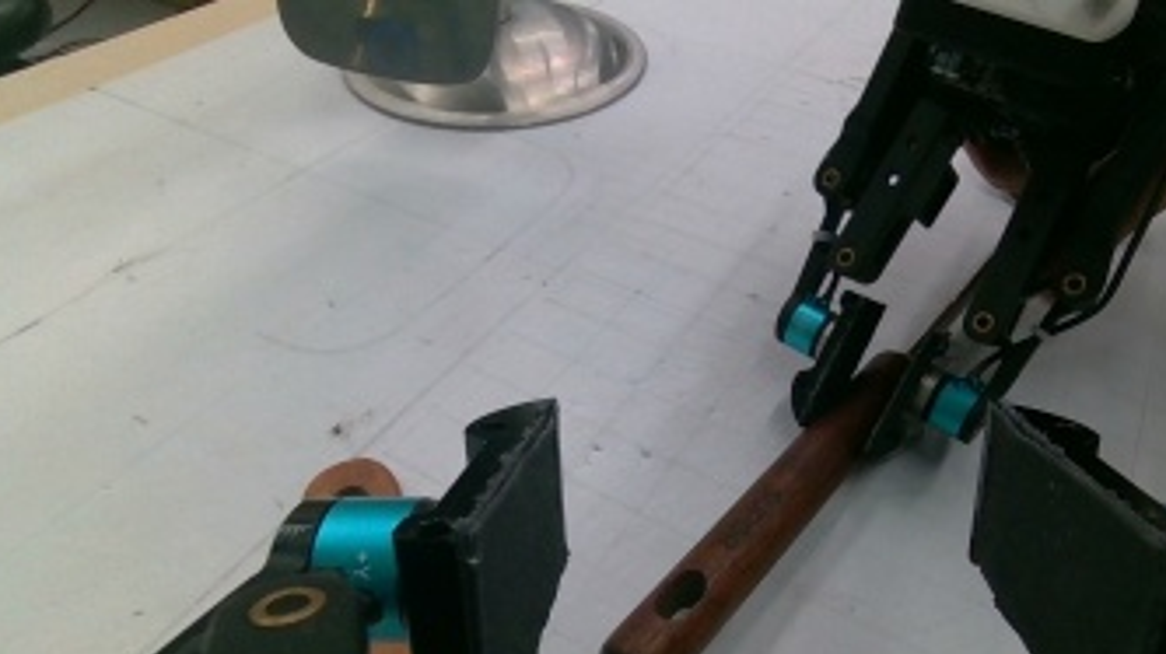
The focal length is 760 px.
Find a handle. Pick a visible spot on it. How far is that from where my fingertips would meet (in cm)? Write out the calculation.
Where the fingertips would meet: pixel (766, 462), depth ≈ 11.2 cm
Handle: pixel (656, 641), depth ≈ 16.4 cm
Ahead = object depth − fingertip depth = 16.4 − 11.2 = 5.2 cm
Right of the fingertips ≈ -1.9 cm
Down from the fingertips ≈ 4.2 cm
Distance = √(ahead² + right² + down²) = √(5.2² + (-1.9)² + 4.2²) = 6.9 cm
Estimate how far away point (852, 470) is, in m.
0.219
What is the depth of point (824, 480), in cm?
20.2
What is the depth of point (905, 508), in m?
0.211
